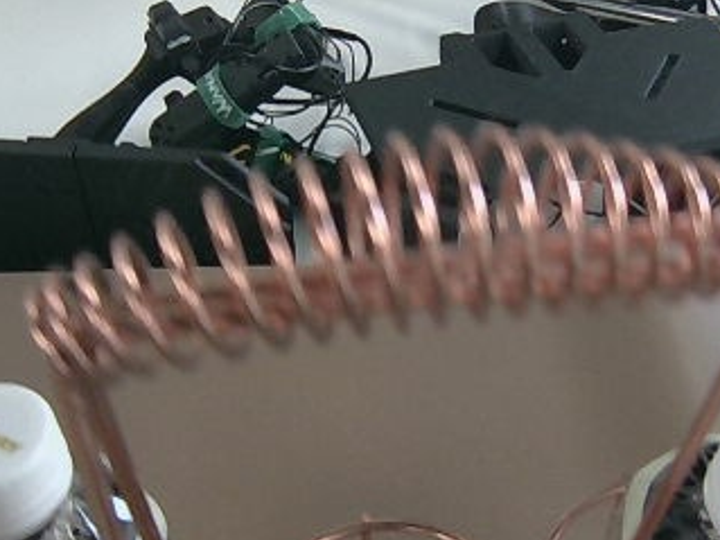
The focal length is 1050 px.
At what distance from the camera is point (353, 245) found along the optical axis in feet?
0.420

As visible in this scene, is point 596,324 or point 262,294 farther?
point 596,324

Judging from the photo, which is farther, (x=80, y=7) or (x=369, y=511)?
(x=80, y=7)

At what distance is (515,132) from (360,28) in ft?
1.062

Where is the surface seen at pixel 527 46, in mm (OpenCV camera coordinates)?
(104, -139, 649)

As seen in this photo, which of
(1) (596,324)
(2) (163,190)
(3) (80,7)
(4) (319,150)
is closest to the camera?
(1) (596,324)

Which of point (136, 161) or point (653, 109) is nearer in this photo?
point (136, 161)

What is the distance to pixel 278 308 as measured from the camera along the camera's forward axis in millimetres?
119

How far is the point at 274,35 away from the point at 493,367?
278 millimetres

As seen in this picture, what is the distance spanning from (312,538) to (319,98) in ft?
1.180

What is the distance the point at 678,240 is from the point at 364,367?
1.265 ft

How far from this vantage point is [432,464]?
1.526 feet

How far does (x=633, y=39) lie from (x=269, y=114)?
24.5cm

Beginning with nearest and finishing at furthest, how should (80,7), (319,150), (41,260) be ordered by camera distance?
(41,260)
(319,150)
(80,7)

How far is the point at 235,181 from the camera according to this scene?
549mm

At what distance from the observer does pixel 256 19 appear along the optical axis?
71.4 centimetres

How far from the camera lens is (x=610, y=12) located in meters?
0.791

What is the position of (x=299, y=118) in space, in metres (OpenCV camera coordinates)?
(-0.043, -0.107, 0.747)

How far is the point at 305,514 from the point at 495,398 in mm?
104

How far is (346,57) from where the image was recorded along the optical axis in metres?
0.843

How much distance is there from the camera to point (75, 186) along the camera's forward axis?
21.78 inches

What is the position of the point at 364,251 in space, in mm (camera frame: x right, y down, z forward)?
(1, -2, 123)

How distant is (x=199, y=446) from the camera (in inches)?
18.62
